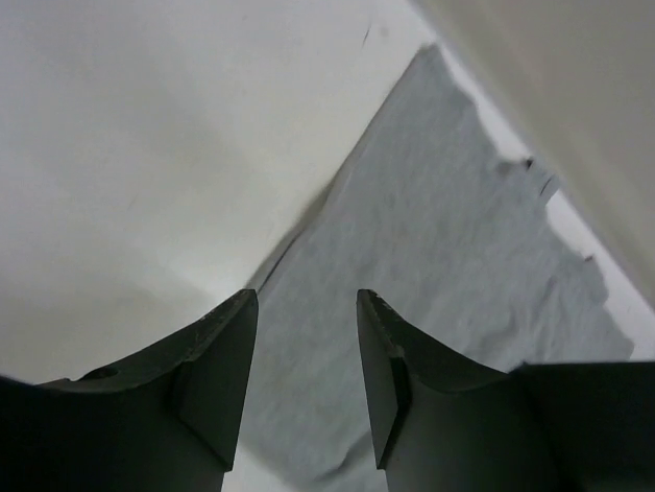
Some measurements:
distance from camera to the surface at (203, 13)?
Around 239 mm.

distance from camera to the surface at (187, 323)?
Around 216 mm.

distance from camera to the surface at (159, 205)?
Around 214 mm.

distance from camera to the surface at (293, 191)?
Around 261 mm.

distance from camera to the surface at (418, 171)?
Around 327 mm.

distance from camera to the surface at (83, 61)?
Around 201 mm.

